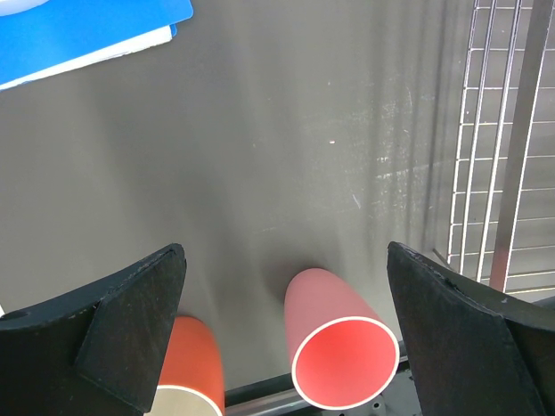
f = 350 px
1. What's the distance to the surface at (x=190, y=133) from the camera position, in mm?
287
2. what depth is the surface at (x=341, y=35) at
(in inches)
11.1
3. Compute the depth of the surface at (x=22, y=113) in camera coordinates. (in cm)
26.8
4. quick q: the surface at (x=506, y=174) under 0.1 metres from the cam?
no
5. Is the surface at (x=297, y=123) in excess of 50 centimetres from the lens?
no
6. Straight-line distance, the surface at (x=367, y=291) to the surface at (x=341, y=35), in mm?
239
